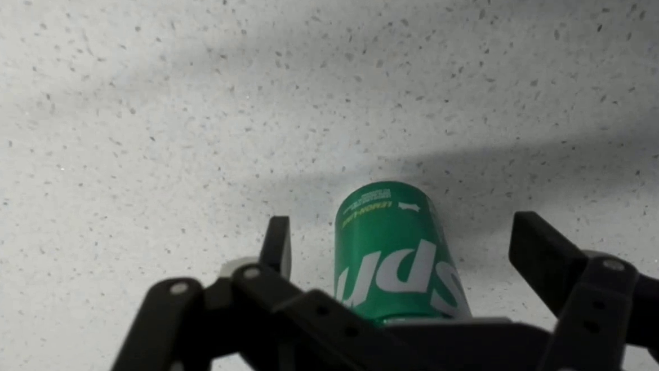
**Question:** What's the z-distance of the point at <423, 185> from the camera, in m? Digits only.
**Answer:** 0.224

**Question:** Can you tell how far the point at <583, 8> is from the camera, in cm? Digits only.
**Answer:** 17.7

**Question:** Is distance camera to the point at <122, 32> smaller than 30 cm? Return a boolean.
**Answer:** True

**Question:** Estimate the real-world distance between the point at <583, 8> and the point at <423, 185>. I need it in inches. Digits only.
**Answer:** 4.2

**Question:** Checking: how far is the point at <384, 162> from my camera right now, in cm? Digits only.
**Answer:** 21.8

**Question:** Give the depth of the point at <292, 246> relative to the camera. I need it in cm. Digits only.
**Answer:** 24.9

